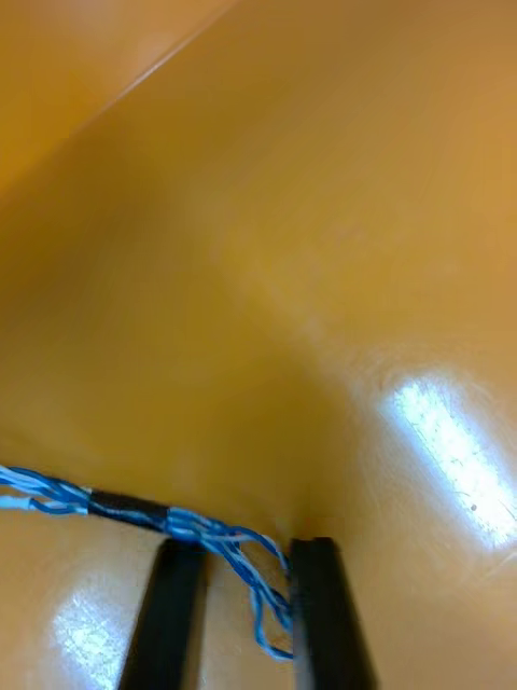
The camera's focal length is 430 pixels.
the depth at the spot at pixel (179, 325)? Answer: 9.2 centimetres, roughly.
What depth would a depth sensor at the camera report for the spot at pixel (166, 511)? Answer: Its depth is about 9.9 centimetres.
Is the spot at pixel (469, 569) located more distant from the camera compared to the spot at pixel (427, 108)? Answer: Yes
how far is the spot at pixel (478, 404) from the spot at pixel (469, 569) in real life Answer: Close to 4.3 centimetres.
